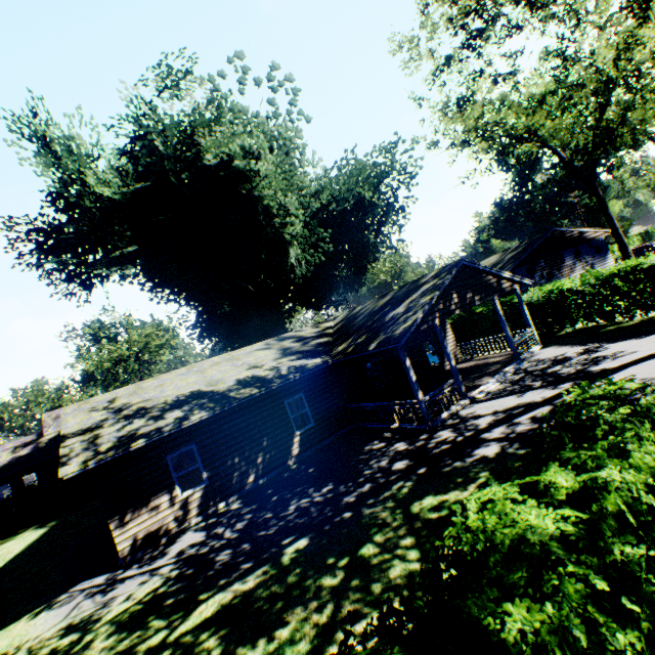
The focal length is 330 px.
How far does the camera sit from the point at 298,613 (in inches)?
239

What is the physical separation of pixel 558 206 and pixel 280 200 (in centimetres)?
7432

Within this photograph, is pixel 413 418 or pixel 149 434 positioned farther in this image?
pixel 413 418

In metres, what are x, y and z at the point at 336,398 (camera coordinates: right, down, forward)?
(0.43, 3.50, 16.12)

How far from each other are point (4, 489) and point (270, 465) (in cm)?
3953

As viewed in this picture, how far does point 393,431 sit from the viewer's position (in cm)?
1370

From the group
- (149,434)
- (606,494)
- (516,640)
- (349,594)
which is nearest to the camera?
(516,640)

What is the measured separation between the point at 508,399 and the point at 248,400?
10.3 m

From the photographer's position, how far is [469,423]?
11.6 metres

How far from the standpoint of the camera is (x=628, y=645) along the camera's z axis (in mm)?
2400

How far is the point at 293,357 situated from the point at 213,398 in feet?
14.9

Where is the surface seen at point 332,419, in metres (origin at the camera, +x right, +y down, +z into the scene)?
(0.22, 4.40, 15.74)

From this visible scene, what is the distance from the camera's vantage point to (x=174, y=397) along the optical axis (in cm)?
1361

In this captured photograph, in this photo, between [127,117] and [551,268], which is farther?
[551,268]

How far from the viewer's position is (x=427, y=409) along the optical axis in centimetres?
1227

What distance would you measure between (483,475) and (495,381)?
771 cm

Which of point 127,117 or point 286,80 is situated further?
point 286,80

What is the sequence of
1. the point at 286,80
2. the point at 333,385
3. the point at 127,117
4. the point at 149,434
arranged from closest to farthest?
the point at 149,434 < the point at 333,385 < the point at 127,117 < the point at 286,80

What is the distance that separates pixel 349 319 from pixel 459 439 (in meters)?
10.3

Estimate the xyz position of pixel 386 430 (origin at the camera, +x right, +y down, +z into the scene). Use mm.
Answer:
(2542, 4443, 14148)

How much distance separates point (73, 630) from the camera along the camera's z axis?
8.16m

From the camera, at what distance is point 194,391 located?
13.9m

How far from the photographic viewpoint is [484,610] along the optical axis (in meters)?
2.55
